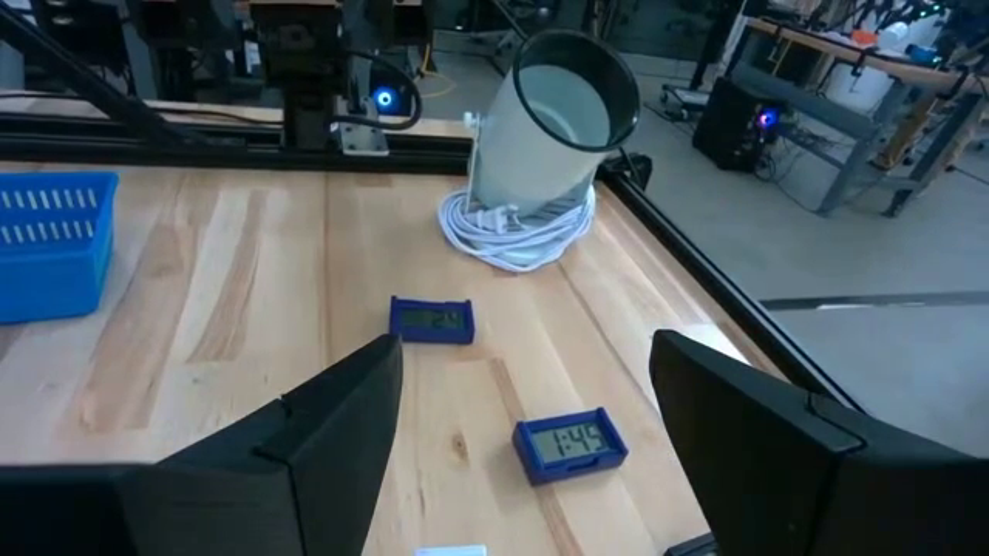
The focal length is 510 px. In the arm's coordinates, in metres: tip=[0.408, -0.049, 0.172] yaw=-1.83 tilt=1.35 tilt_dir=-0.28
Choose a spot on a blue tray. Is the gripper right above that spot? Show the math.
Blue tray: pixel (56, 206)
Going straight down, the gripper lands: below the picture
Error right in the picture: about -0.323 m
Error up in the picture: about 0.256 m
Picture right, in the arm's axes = (cos(yaw), sin(yaw)) = (cos(-1.83), sin(-1.83)) = (-0.256, -0.967)
Picture up, in the arm's axes = (-sin(yaw), cos(yaw)) = (0.967, -0.256)
Move = error right * picture right + error up * picture up = -0.323 * (-0.256, -0.967) + 0.256 * (0.967, -0.256) = (0.330, 0.247) m
Target = tip + move = (0.408, -0.049) + (0.330, 0.247) = (0.738, 0.198) m
Length of the move = sqrt(0.330^2 + 0.247^2) = 0.412 m
Lined up (within 0.02 m)? 0.412 >= 0.02, so no
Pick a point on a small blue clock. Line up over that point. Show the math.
Small blue clock: pixel (567, 447)
Going straight down, the gripper lands: below the picture
Error right in the picture: about 0.055 m
Error up in the picture: about 0.115 m
Picture right, in the arm's axes = (cos(yaw), sin(yaw)) = (cos(-1.83), sin(-1.83)) = (-0.256, -0.967)
Picture up, in the arm's axes = (-sin(yaw), cos(yaw)) = (0.967, -0.256)
Move = error right * picture right + error up * picture up = 0.055 * (-0.256, -0.967) + 0.115 * (0.967, -0.256) = (0.097, -0.083) m
Target = tip + move = (0.408, -0.049) + (0.097, -0.083) = (0.505, -0.132) m
Length of the move = sqrt(0.097^2 + (-0.083)^2) = 0.128 m
Already lined up (within 0.02 m)? 0.128 >= 0.02, so no
